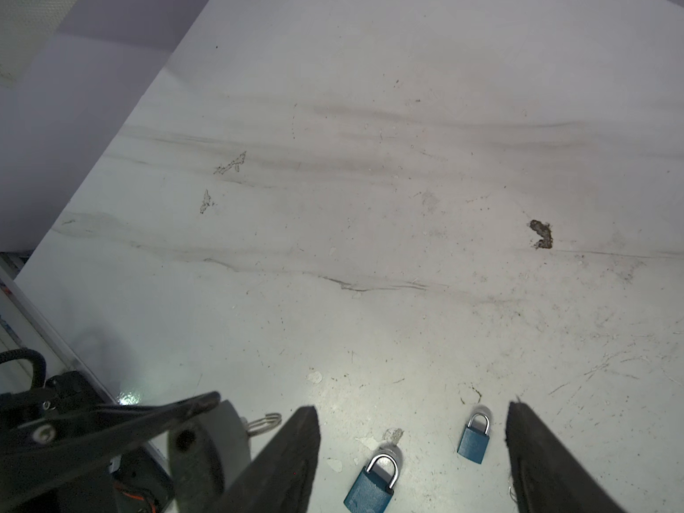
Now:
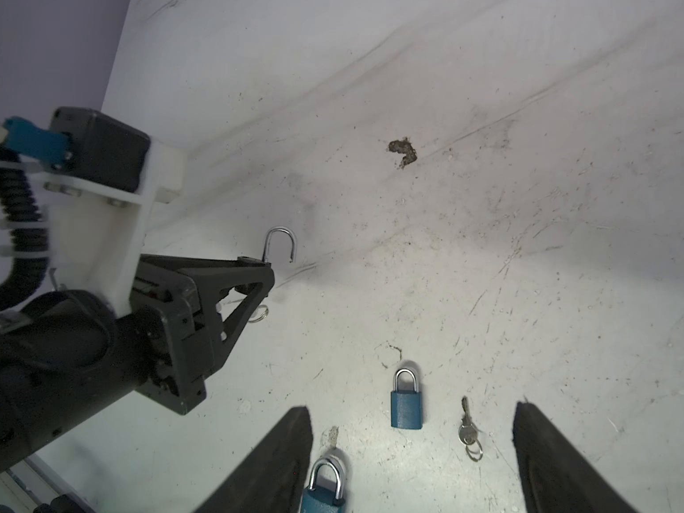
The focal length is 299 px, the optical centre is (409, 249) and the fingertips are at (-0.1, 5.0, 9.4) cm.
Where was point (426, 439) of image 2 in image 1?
[478, 470]
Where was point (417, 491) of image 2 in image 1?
[457, 504]
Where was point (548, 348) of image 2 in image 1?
[599, 446]
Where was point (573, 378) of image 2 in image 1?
[608, 474]
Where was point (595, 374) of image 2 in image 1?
[625, 478]
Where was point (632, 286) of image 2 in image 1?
[675, 431]
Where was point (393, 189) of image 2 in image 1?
[521, 262]
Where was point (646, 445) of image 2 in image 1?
out of view
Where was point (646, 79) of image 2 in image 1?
out of view
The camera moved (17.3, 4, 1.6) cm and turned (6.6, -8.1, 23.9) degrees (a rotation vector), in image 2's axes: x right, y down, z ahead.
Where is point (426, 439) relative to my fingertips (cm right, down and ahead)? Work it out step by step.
In image 1: (478, 470)
Lens distortion: small
With the camera's turn undone = (478, 470) rotated by (-6.6, 8.1, -23.9) degrees = (640, 480)
Parallax in x = 640 - 426 = 214 px
Pixels from centre = 640 - 409 = 231 px
Depth = (focal length · move right - pixels from centre · move ahead) / parallax = (299 · 17.3 - 231 · 1.6) / 214 = (5172.7 - 369.6) / 214 = 4803.1 / 214 = 22.4 cm
Right of the camera ≈ 1.3 cm
Down from the camera ≈ 13.3 cm
From the fingertips = (right, down, depth) - fingertips = (1.3, 13.3, 22.4) - (-0.1, 5.0, 9.4) = (1.4, 8.3, 13.0) cm
Between the fingers? no
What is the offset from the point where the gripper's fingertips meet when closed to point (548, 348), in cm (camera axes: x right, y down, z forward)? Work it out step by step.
In image 1: (599, 446)
Lens distortion: small
With the camera's turn undone = (599, 446) rotated by (-6.6, 8.1, -23.9) degrees = (772, 402)
Parallax in x = 772 - 548 = 224 px
Pixels from centre = 772 - 409 = 363 px
Depth = (focal length · move right - pixels from centre · move ahead) / parallax = (299 · 17.3 - 363 · 1.6) / 224 = (5172.7 - 580.8) / 224 = 4591.9 / 224 = 20.5 cm
Right of the camera ≈ 9.6 cm
Down from the camera ≈ 6.4 cm
From the fingertips = (right, down, depth) - fingertips = (9.6, 6.4, 20.5) - (-0.1, 5.0, 9.4) = (9.7, 1.4, 11.1) cm
Between the fingers? no
